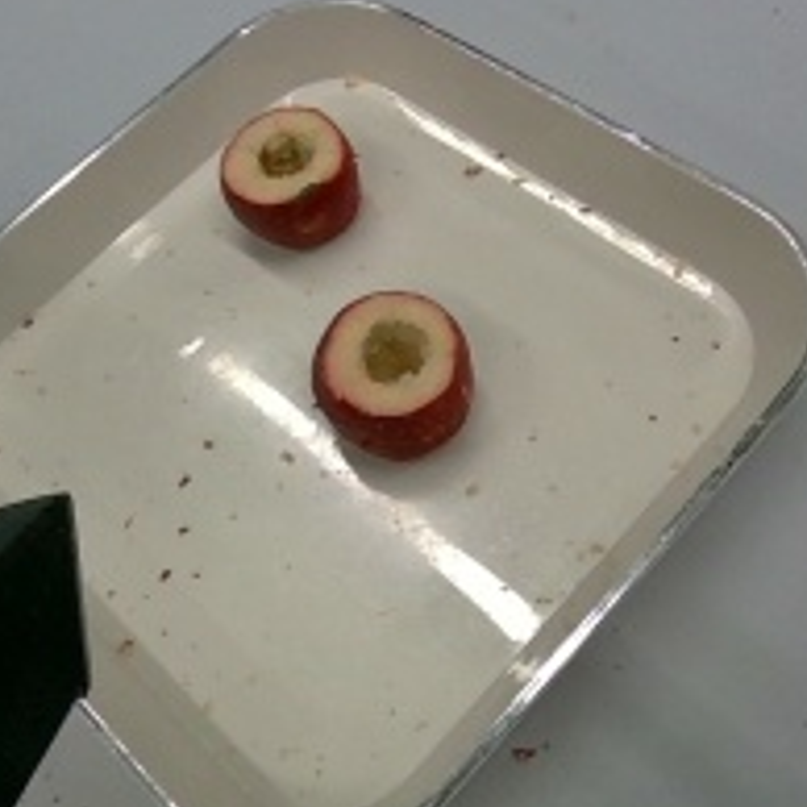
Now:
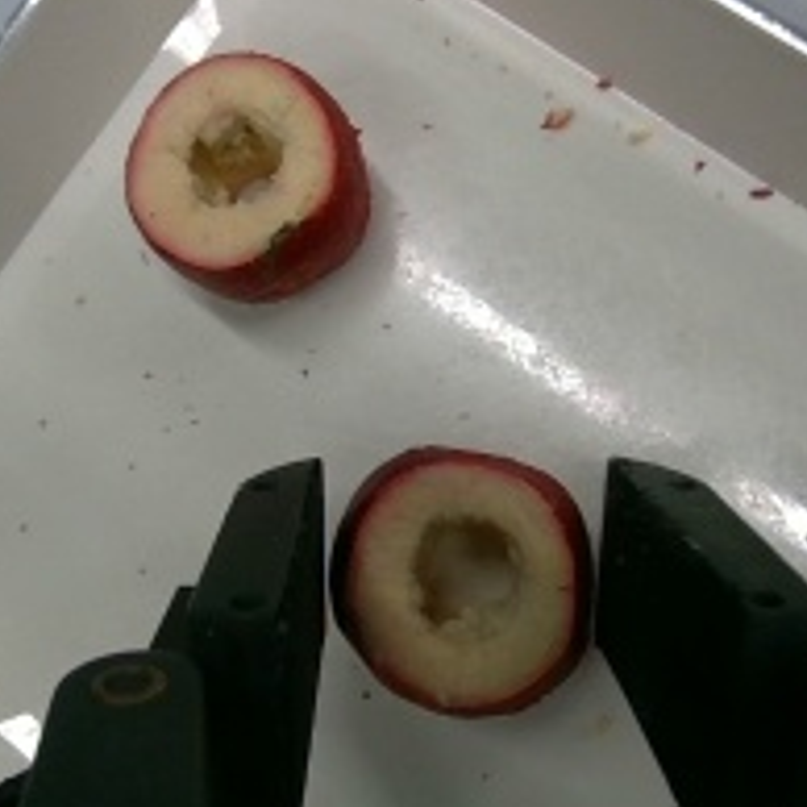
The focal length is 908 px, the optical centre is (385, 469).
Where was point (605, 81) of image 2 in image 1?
[501, 153]
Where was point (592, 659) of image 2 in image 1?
[471, 451]
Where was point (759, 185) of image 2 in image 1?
[584, 205]
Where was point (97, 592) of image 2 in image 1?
[151, 415]
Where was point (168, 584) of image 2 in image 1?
[200, 409]
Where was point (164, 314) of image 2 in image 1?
[223, 260]
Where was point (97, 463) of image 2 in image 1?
[164, 341]
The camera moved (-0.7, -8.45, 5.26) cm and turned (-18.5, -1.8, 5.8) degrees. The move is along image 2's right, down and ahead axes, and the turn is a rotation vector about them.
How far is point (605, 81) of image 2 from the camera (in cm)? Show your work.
Same point in image 1: (501, 153)
Lens distortion: small
With the camera's turn undone = (501, 153) rotated by (18.5, 1.8, -5.8) degrees = (500, -250)
Shift in y = -250 - 81 = -331 px
Pixels from centre = -250 - 469 = -719 px
Depth = (focal length × move down - pixels from centre × move ahead) / shift = (908 × (-8.45) - (-719) × 5.26) / (-331) = (-7672.6 - (-3781.94)) / (-331) = -3890.66 / (-331) = 11.8 cm
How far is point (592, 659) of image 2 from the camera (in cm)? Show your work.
Same point in image 1: (471, 451)
Lens distortion: small
With the camera's turn undone = (471, 451) rotated by (18.5, 1.8, -5.8) degrees = (488, 134)
Shift in y = 134 - 659 = -525 px
Pixels from centre = 134 - 469 = -335 px
Depth = (focal length × move down - pixels from centre × move ahead) / shift = (908 × (-8.45) - (-335) × 5.26) / (-525) = (-7672.6 - (-1762.1)) / (-525) = -5910.5 / (-525) = 11.3 cm
